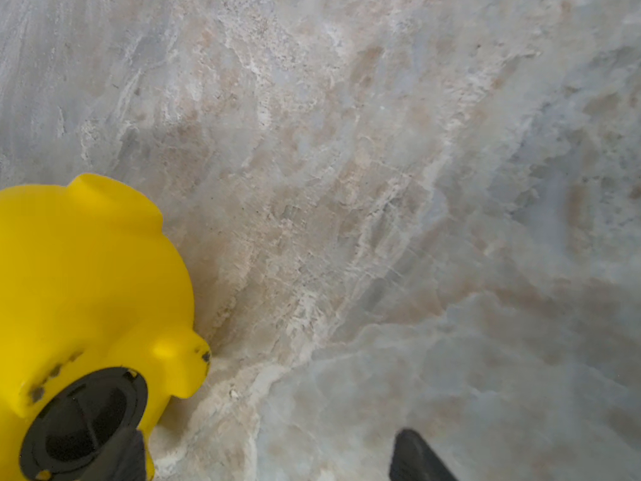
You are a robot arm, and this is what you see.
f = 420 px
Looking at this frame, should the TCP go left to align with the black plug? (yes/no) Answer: Yes.
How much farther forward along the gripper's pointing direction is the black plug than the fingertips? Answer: Close to 3.2 centimeters.
